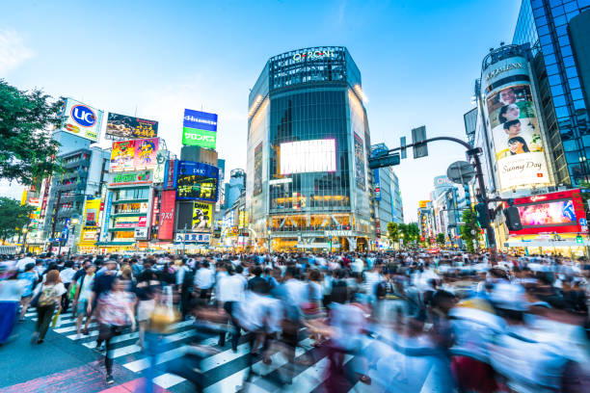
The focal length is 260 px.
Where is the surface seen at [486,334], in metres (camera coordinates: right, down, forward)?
(2.24, 1.62, 3.08)

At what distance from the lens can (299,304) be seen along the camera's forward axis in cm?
556

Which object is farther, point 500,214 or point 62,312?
point 500,214

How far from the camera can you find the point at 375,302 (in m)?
4.83

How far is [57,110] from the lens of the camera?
13781 millimetres

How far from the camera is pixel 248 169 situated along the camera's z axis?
76.3 m

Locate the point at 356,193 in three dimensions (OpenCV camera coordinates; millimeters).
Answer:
(13445, -741, 57719)

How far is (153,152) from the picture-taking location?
2462 inches

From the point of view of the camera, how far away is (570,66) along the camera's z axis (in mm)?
36156

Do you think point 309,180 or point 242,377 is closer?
point 242,377

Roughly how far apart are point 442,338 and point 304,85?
66281 mm

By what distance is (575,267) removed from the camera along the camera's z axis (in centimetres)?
1194

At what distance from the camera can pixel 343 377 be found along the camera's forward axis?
3707 millimetres

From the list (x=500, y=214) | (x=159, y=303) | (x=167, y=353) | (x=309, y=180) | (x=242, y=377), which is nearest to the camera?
(x=159, y=303)

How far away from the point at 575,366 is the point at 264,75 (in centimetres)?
7757

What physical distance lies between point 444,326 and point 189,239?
48389 millimetres

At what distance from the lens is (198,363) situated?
11.5ft

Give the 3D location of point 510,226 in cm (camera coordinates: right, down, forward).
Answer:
(800, 113, 976)

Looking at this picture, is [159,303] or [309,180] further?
[309,180]

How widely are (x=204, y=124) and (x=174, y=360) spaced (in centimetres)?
6692

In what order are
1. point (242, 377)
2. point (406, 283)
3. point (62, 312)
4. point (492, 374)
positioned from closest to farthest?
point (492, 374), point (242, 377), point (406, 283), point (62, 312)

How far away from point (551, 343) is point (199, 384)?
423cm

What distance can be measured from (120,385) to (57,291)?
3606 mm
